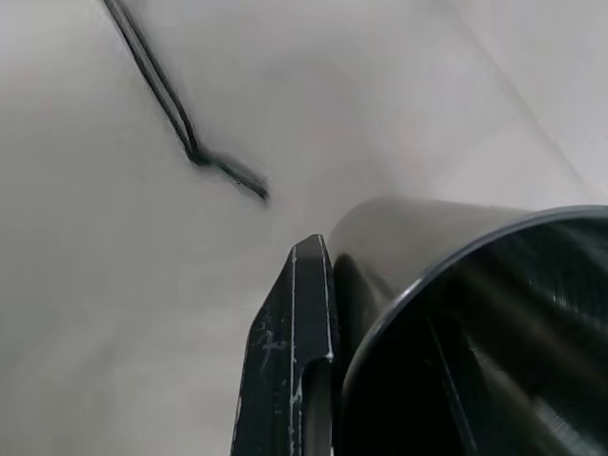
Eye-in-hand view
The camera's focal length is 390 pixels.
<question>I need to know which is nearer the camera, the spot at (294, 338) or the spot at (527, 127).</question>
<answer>spot at (294, 338)</answer>
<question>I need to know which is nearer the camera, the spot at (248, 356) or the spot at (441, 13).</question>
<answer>spot at (248, 356)</answer>
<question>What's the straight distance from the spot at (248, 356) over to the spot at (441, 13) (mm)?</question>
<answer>202</answer>
